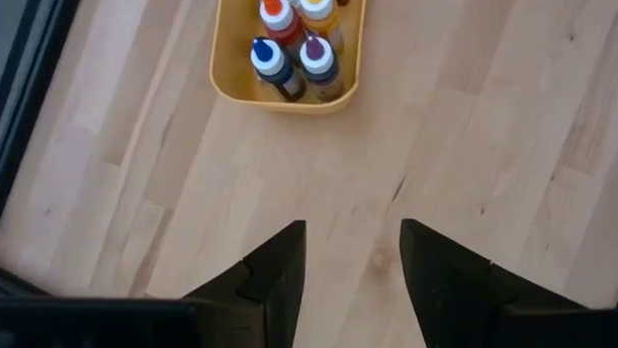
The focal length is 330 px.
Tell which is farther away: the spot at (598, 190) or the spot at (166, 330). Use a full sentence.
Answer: Of the spot at (598, 190) and the spot at (166, 330), the more remote from the camera is the spot at (598, 190).
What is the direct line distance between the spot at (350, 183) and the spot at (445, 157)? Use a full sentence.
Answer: In the real scene, the spot at (350, 183) and the spot at (445, 157) are separated by 4.2 inches, point to point.
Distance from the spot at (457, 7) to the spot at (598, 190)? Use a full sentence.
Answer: The distance from the spot at (598, 190) to the spot at (457, 7) is 9.7 inches.
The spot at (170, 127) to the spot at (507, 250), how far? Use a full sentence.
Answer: In the real scene, the spot at (170, 127) and the spot at (507, 250) are separated by 16.1 inches, point to point.
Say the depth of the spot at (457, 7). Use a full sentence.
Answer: The spot at (457, 7) has a depth from the camera of 14.3 inches.
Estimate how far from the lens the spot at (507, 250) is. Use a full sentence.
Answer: The z-distance from the camera to the spot at (507, 250) is 13.4 inches.
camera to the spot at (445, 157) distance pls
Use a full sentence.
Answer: The scene depth at the spot at (445, 157) is 14.0 inches.
